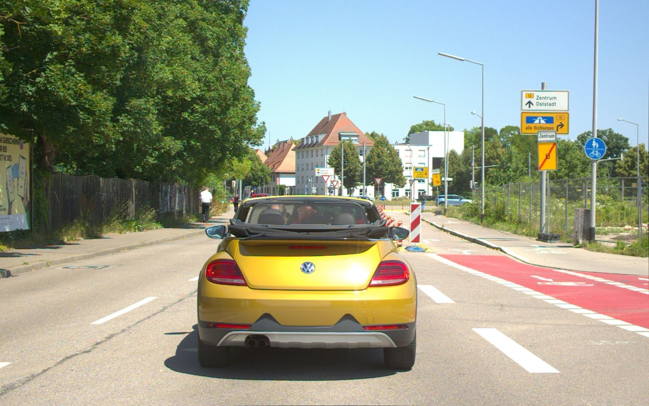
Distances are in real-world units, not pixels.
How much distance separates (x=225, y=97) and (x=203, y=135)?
232 cm

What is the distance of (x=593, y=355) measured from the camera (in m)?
11.1

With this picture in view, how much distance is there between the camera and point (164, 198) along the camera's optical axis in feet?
163

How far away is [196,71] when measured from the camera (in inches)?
1647

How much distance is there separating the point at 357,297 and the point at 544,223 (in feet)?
121

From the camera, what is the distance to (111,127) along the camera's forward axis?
27293 mm

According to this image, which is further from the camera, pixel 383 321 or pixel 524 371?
pixel 524 371

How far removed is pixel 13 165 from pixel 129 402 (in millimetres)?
21716

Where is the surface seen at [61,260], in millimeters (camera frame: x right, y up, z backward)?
(-5701, -1340, -25288)

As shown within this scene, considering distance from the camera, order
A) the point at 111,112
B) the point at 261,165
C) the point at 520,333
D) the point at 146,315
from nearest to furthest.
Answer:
1. the point at 520,333
2. the point at 146,315
3. the point at 111,112
4. the point at 261,165

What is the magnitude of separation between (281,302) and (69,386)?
1.95 m

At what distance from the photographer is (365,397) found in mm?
8771

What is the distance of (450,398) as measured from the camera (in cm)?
864

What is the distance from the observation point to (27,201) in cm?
3006

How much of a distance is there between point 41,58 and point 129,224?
421 inches

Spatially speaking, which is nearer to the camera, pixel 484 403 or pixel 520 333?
pixel 484 403

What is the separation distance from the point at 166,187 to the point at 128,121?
16215mm

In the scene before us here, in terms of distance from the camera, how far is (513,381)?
947cm

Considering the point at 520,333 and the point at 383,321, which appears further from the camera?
the point at 520,333

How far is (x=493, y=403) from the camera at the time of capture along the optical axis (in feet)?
28.2

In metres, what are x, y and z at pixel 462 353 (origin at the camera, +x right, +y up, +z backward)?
(1.35, -1.48, -11.18)

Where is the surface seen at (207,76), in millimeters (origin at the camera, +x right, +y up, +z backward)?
(-4536, 4780, -45692)

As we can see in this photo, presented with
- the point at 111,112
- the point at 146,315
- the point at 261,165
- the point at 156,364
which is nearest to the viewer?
the point at 156,364
